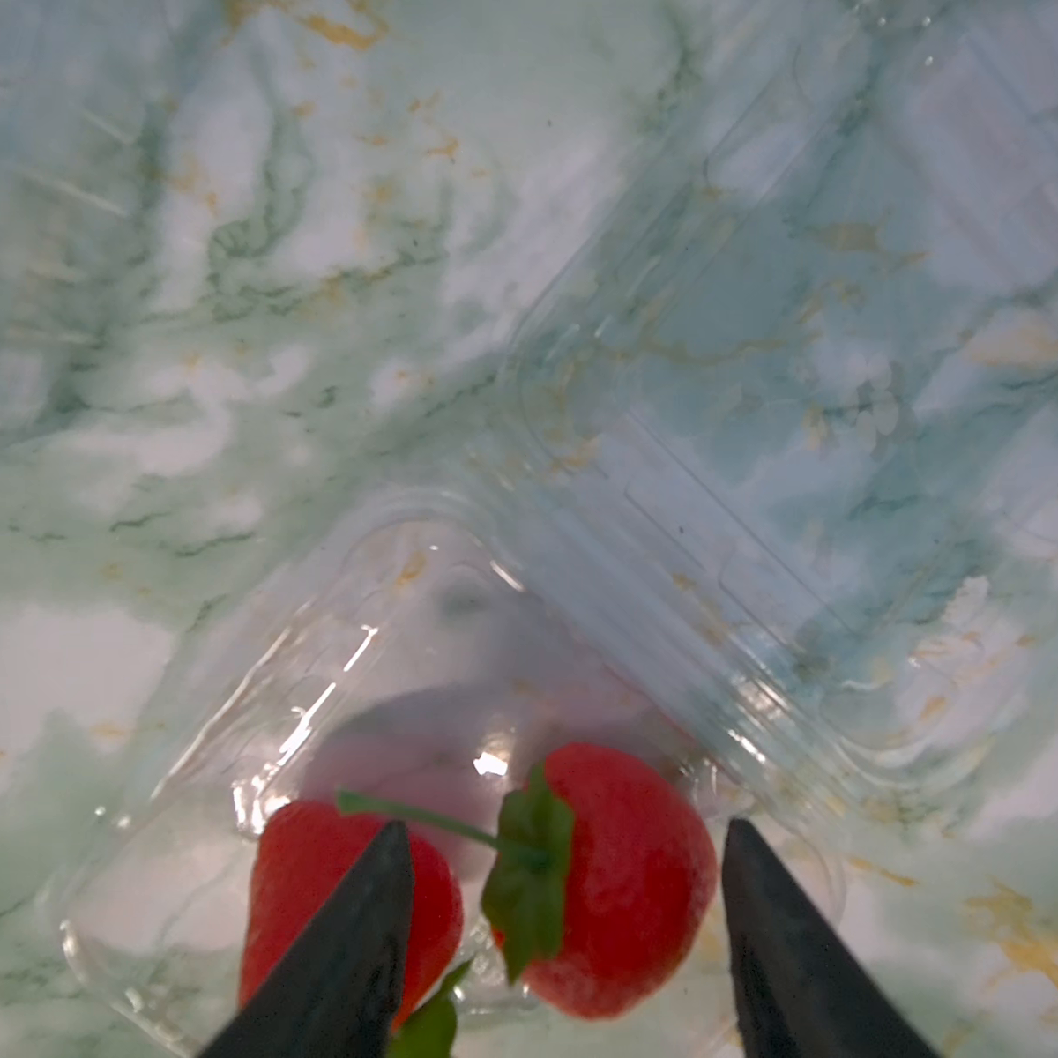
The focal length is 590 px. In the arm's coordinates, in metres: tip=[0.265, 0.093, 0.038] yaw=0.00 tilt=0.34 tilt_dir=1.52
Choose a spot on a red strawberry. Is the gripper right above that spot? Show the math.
Red strawberry: pixel (315, 839)
Going straight down, the gripper lands at: (547, 829)
Gap right in the image ≈ -0.043 m
Gap up in the image ≈ -0.008 m
Image right, in the arm's axes = (cos(yaw), sin(yaw)) = (cos(0.00), sin(0.00)) = (1.000, 0.000)
Image up, in the arm's axes = (-sin(yaw), cos(yaw)) = (0.000, 1.000)
Move = gap right * image right + gap up * image up = -0.043 * (1.000, 0.000) + (-0.008) * (0.000, 1.000) = (-0.043, -0.008) m
Goal = tip + move = (0.265, 0.093) + (-0.043, -0.008) = (0.222, 0.085) m
Distance to move = sqrt((-0.043)^2 + (-0.008)^2) = 0.044 m
Lined up (within 0.02 m)? 0.044 >= 0.02, so no
